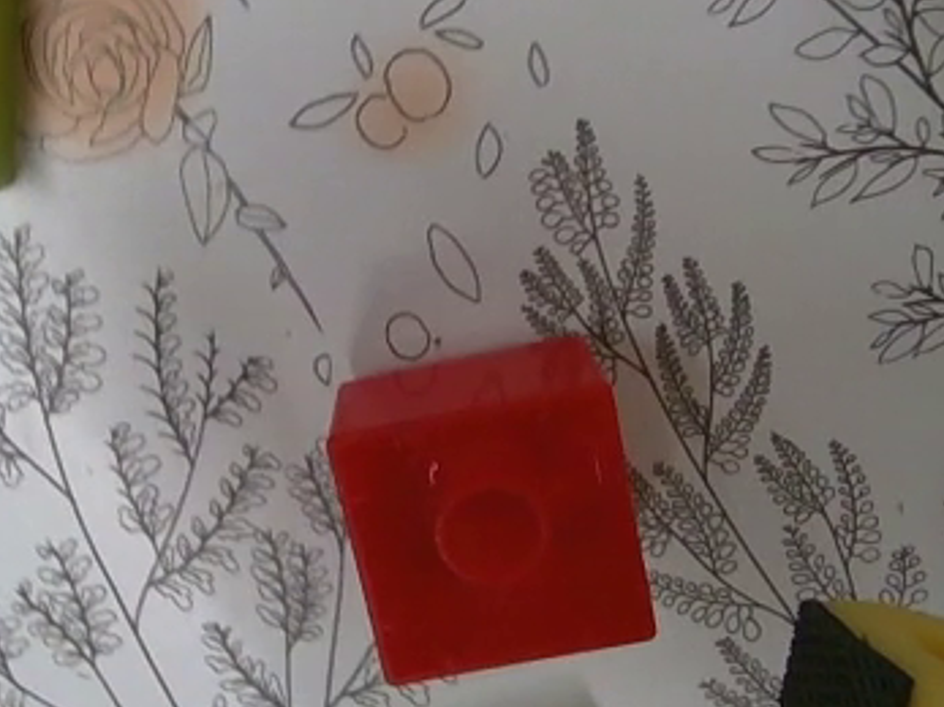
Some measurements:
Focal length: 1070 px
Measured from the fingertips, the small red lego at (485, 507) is 29 mm away.
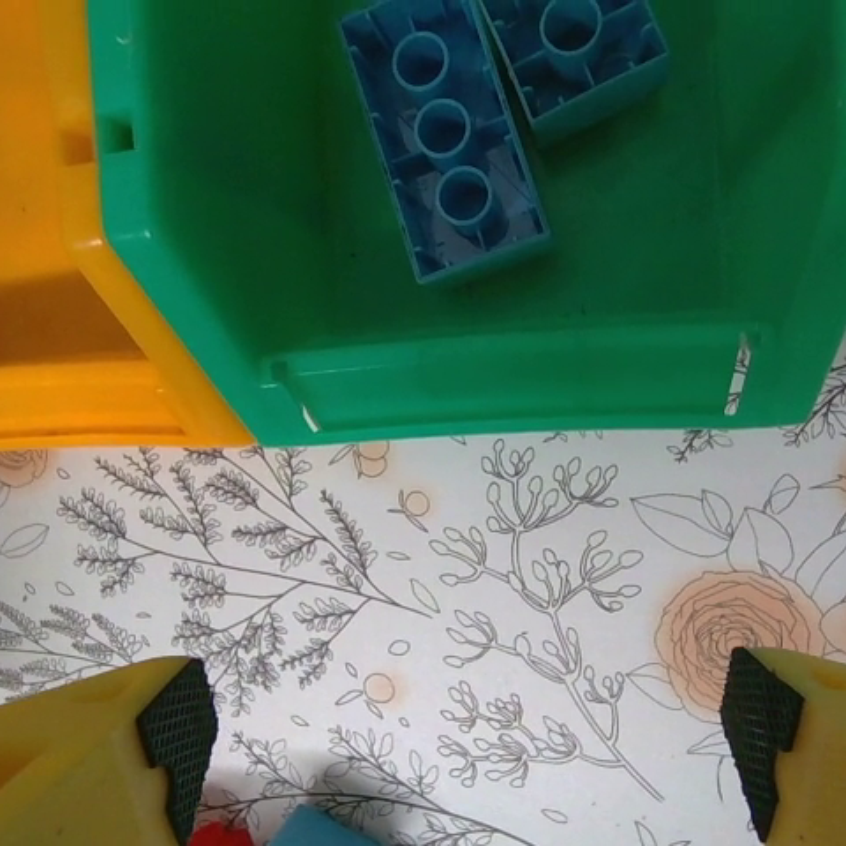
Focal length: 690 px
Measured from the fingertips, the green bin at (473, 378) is 62 mm away.
